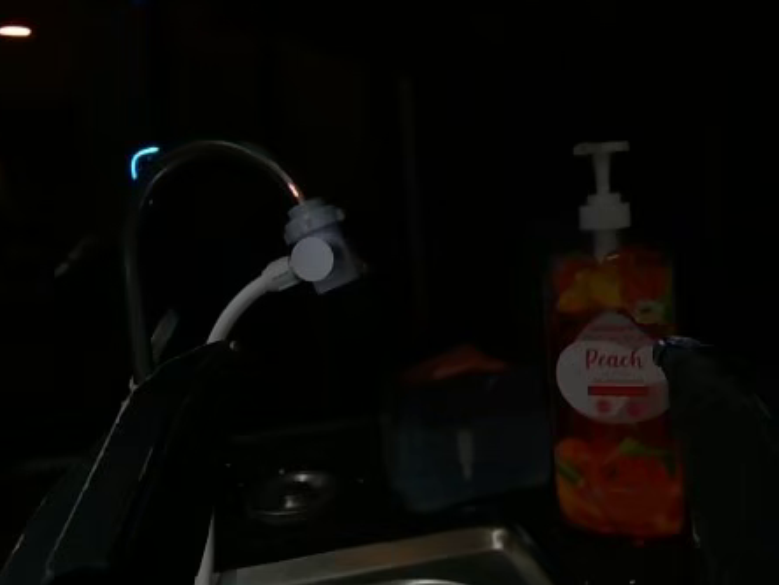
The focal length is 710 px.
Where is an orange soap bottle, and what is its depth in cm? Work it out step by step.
Position in the image: (620, 482)
Edge pixels: (600, 145), (621, 534)
Size in the image = sqrt((621 - 600)^2 + (534 - 145)^2) = 390 px
Physical size: about 26.1 cm
Distance from the camera = focal length * physical size / size in the image = 710 * 26.1 / 390 = 47.5 cm
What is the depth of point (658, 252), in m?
0.454
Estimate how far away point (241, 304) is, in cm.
44.3
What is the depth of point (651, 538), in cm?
47.1
